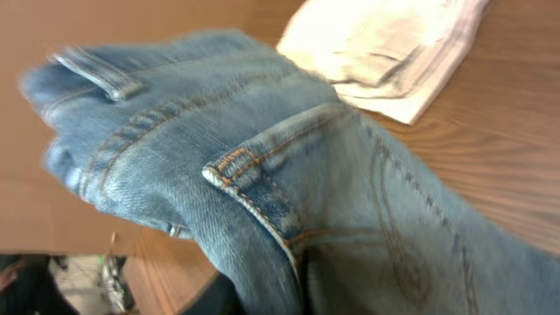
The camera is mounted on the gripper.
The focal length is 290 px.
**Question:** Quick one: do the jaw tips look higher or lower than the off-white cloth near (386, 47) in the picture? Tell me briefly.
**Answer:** In the picture, the jaw tips appear lower than the off-white cloth near (386, 47).

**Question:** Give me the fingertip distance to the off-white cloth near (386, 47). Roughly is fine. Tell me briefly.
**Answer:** The off-white cloth near (386, 47) lies roughly 15 inches from the fingertips.

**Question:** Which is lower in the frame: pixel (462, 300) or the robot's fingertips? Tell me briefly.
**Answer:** In the frame, pixel (462, 300) appears lower than the robot's fingertips.

